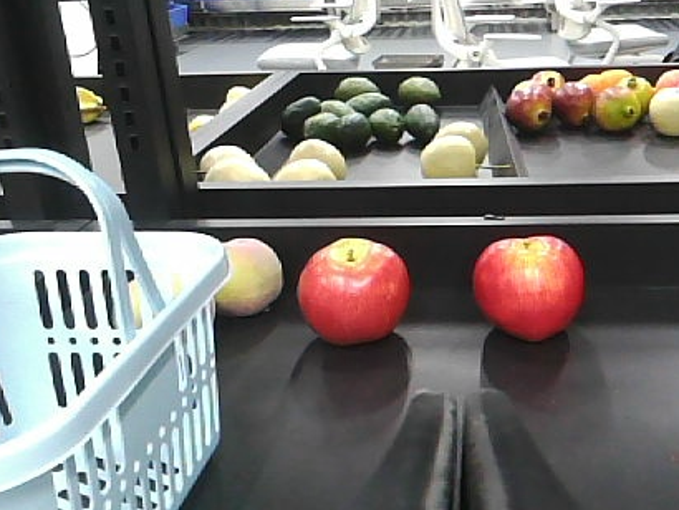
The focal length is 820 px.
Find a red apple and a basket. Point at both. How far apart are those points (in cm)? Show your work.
Red apple: at (353, 285), depth: about 69.3 cm
Basket: at (77, 409), depth: about 36.8 cm
Difference in the image plane: about 9.1 cm
Depth difference = 69.3 - 36.8 = 32.5 cm
Distance = sqrt(difference in the image plane^2 + depth difference^2) = sqrt(9.1^2 + 32.5^2) = 33.7 cm
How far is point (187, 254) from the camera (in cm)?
56.0
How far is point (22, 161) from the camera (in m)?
0.406
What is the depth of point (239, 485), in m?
0.558
